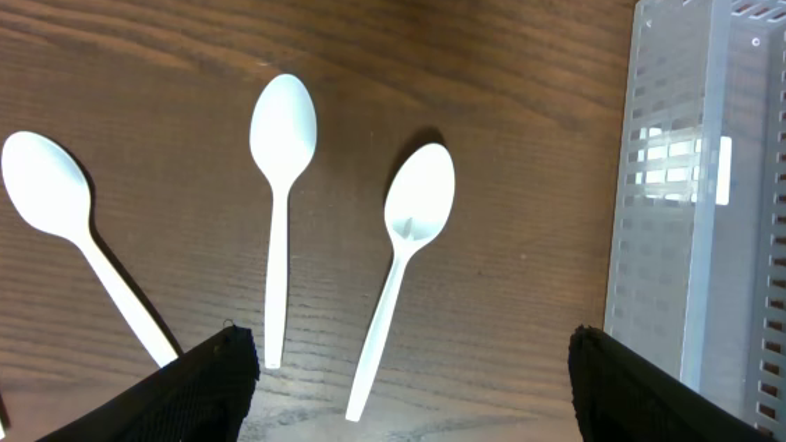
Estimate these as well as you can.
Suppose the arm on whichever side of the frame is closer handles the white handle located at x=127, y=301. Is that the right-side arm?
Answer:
No.
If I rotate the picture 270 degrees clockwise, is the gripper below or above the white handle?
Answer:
Above.
